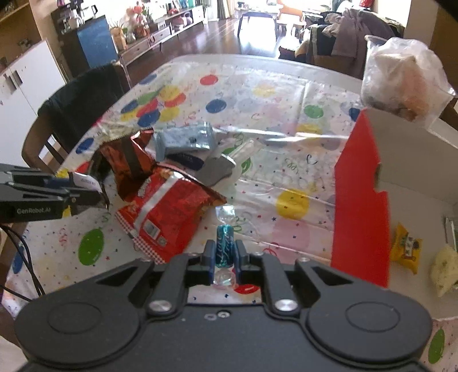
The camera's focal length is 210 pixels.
width of the red chip bag near 161,220 in scene (m) ... 0.102
